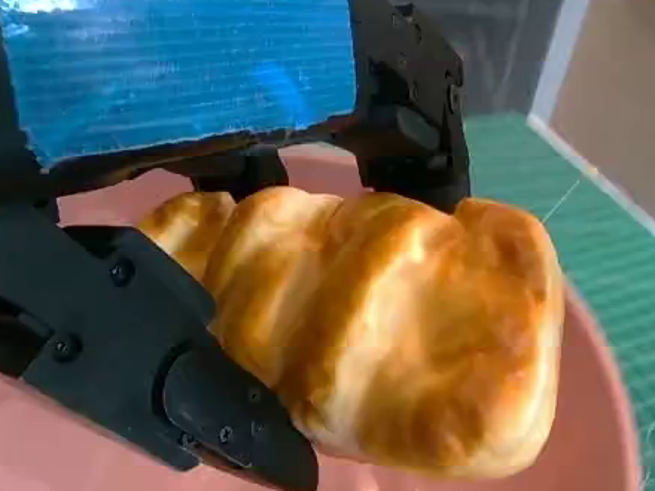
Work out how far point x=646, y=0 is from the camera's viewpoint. 280.7 cm
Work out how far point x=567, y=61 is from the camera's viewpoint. 107.7 cm
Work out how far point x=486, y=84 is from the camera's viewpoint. 115.9 cm
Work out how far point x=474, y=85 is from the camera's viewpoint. 117.0 cm
